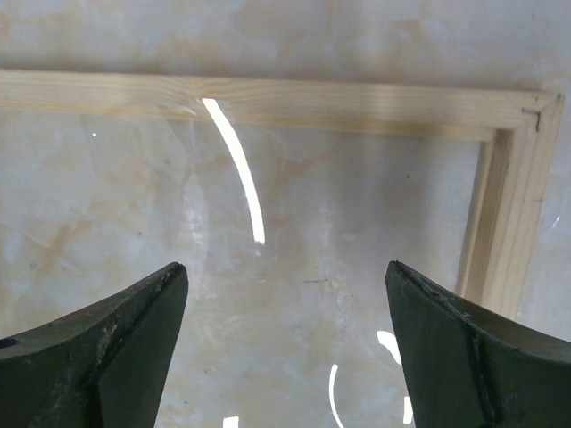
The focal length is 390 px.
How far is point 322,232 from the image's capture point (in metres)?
0.19

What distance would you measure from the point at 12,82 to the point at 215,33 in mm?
109

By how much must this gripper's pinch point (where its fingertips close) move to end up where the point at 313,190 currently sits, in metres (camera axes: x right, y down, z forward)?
(0.013, -0.033, 0.039)

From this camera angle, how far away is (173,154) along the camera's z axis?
0.674 feet

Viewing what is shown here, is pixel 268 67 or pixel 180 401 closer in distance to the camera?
pixel 268 67

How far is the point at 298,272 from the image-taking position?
7.88 inches

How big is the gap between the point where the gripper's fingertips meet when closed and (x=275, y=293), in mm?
62

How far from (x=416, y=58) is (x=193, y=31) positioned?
0.348 feet

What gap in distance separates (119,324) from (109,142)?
151 mm

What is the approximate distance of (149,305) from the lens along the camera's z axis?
11.0cm

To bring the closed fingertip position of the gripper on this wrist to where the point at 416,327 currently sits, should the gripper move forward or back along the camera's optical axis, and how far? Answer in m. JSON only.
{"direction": "back", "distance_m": 0.035}

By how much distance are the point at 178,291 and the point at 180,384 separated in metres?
0.13

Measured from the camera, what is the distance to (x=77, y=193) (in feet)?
0.75

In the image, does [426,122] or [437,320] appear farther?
[426,122]

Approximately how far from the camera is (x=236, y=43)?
0.600 ft

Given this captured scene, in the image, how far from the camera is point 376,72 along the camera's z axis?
0.551 ft

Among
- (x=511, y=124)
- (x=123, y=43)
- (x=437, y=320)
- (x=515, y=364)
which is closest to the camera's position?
(x=515, y=364)

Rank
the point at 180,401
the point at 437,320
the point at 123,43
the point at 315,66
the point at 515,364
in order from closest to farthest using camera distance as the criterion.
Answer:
the point at 515,364, the point at 437,320, the point at 315,66, the point at 123,43, the point at 180,401

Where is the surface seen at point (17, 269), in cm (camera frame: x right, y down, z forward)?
(-17.6, 3.7, 25.5)

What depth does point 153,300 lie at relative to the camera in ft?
0.37

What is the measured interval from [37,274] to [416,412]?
9.57 inches

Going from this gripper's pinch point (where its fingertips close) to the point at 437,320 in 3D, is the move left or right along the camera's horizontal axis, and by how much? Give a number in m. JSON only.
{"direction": "right", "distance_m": 0.039}

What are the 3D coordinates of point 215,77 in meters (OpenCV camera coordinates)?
(-0.034, -0.067, 0.189)

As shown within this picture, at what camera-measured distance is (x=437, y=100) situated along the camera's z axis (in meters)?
0.15

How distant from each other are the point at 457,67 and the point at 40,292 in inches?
10.82

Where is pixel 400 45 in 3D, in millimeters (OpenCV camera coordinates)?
(49, -72, 163)
